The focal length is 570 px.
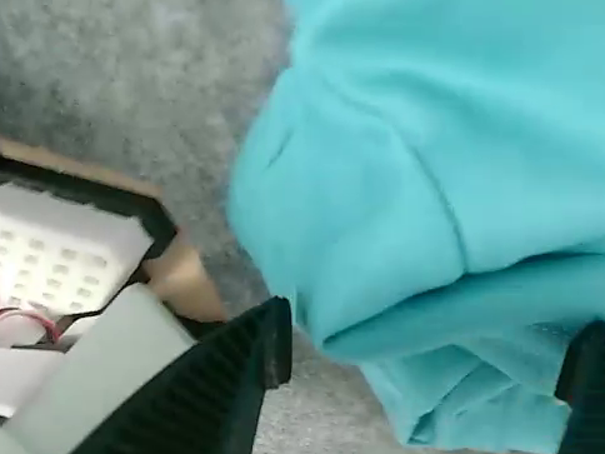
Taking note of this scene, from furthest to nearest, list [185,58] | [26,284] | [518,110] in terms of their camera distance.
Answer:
1. [26,284]
2. [185,58]
3. [518,110]

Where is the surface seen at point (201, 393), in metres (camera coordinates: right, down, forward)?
(-0.018, 0.029, 0.100)

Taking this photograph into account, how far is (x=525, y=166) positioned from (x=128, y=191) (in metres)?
0.112

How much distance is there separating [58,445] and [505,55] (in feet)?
0.474

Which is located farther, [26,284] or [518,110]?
[26,284]

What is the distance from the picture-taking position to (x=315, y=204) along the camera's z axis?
0.134m

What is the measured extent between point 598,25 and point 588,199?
1.29 inches

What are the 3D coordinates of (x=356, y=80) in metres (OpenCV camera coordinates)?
(0.011, -0.031, 0.118)

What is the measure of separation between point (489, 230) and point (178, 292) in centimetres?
11.0

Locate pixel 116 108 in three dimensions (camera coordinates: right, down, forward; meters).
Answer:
(-0.049, -0.031, 0.152)

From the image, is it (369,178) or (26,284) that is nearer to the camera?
(369,178)

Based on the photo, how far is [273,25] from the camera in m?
0.125

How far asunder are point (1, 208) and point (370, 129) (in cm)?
12.5

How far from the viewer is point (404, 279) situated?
0.123 m

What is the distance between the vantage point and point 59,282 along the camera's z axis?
0.184m

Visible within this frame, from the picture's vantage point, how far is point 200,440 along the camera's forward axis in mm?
90

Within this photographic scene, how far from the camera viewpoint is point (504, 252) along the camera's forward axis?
117mm

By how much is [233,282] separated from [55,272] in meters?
0.056

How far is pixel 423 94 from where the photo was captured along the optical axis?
0.378 ft

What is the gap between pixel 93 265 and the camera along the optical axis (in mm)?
173

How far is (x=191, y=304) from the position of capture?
19.1 centimetres

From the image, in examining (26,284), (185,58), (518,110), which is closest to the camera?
(518,110)
